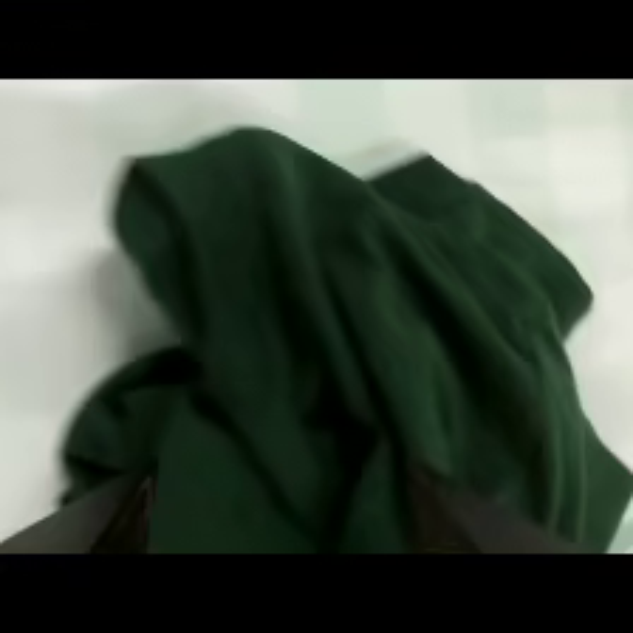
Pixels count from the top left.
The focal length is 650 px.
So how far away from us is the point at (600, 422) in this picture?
Roughly 330 millimeters
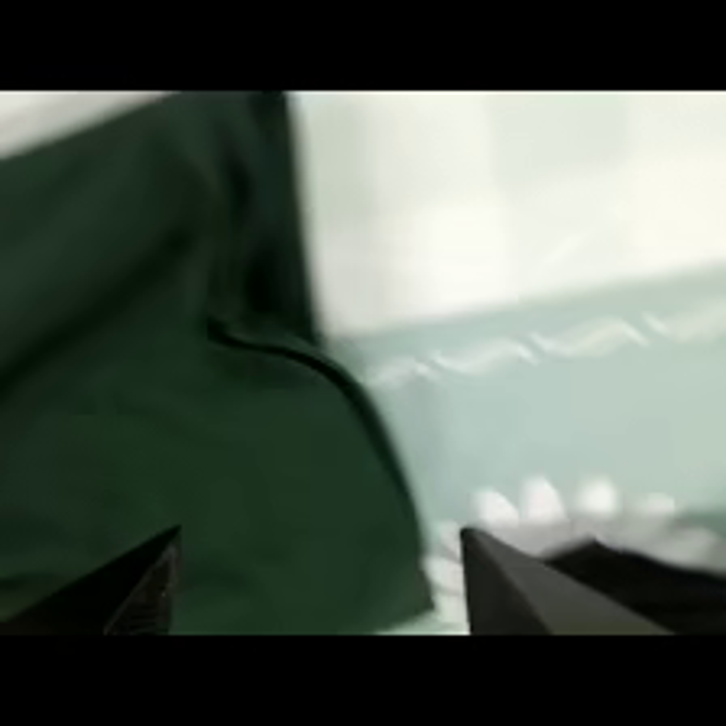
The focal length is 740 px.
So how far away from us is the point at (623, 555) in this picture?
Roughly 307 millimeters
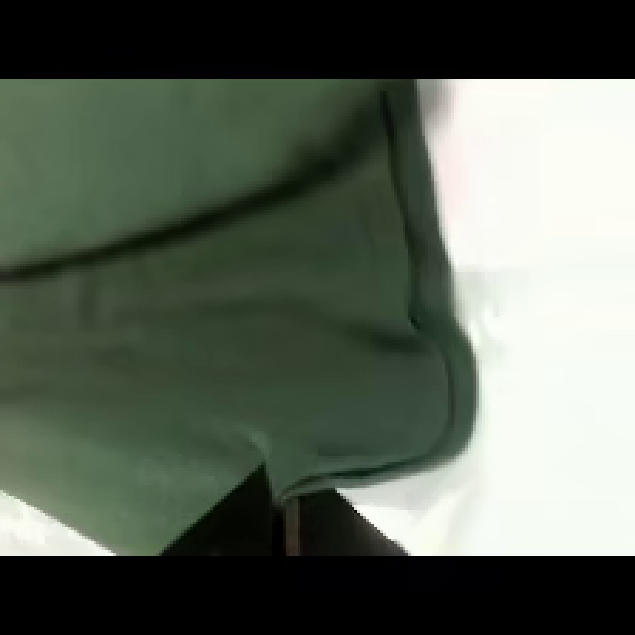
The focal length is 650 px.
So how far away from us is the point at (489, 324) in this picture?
Roughly 209 millimeters
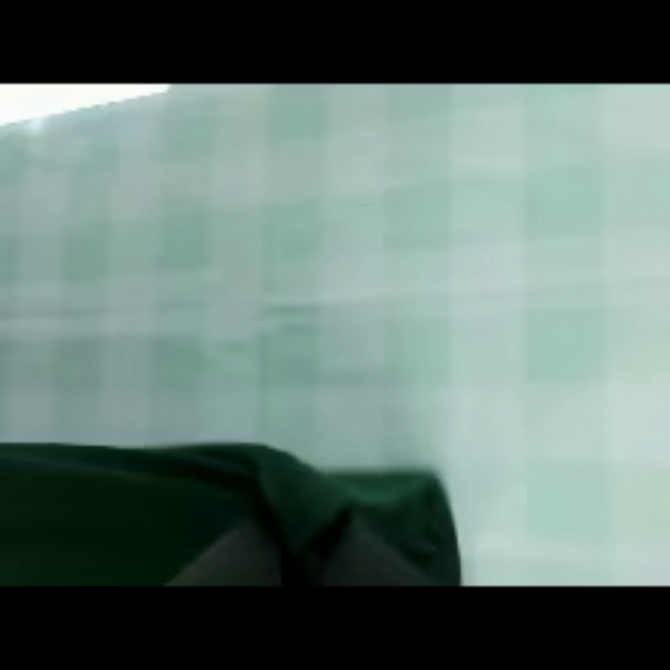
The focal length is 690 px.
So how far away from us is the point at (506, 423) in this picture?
Roughly 382 millimeters
